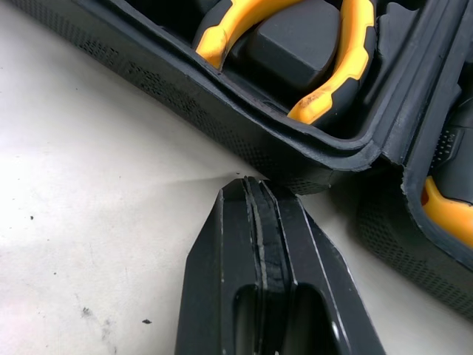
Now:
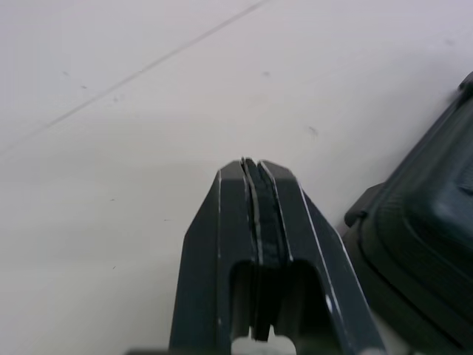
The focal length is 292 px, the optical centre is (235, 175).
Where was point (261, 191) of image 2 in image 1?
on the gripper
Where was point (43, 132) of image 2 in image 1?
out of view
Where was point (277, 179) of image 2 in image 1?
on the gripper
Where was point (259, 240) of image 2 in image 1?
on the gripper
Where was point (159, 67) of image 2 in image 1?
out of view
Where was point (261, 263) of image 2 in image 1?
on the gripper
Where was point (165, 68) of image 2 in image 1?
out of view
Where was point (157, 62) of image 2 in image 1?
out of view
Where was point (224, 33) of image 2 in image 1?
out of view
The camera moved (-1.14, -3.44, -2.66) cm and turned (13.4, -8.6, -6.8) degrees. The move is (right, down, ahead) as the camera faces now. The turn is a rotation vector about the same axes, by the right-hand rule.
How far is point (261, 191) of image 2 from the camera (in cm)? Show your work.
In image 1: it moves with the camera, so can't triangulate
Estimated depth ~ 7.0 cm
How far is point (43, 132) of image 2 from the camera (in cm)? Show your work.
In image 1: out of view, so can't triangulate
Estimated depth ~ 15.8 cm
